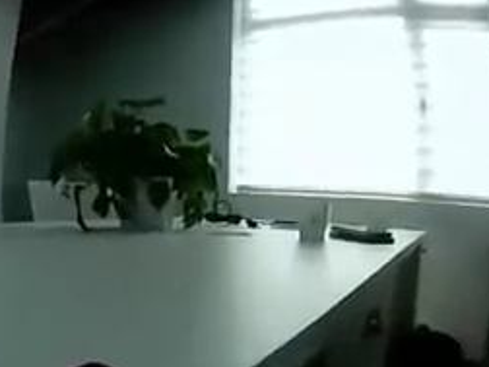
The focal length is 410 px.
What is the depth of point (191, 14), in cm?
288.6
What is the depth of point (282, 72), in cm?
254.0
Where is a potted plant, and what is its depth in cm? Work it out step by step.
Pixel: (144, 167)
Edges: (51, 164), (214, 164)
Size in pixels = 214 − 51 = 163 px
True size ≈ 40.3 cm
Distance from the camera = focal length × true size ÷ size in pixels = 410 × 40.3 ÷ 163 = 101.4 cm
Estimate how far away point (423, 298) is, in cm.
201.5
